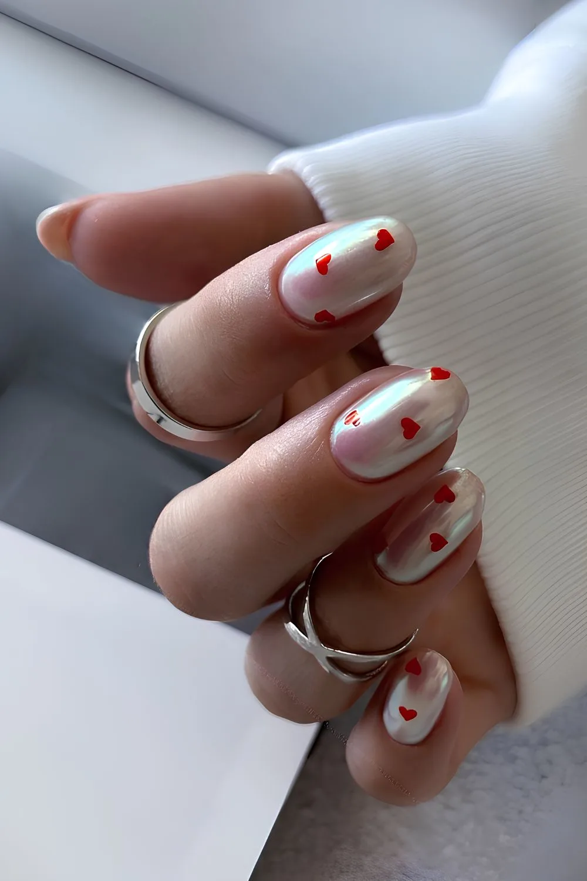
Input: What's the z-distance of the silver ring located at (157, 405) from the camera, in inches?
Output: 4.9 inches
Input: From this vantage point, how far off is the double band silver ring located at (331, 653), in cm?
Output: 12.5 centimetres
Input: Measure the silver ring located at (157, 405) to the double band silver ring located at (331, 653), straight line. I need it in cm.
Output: 3.7 centimetres
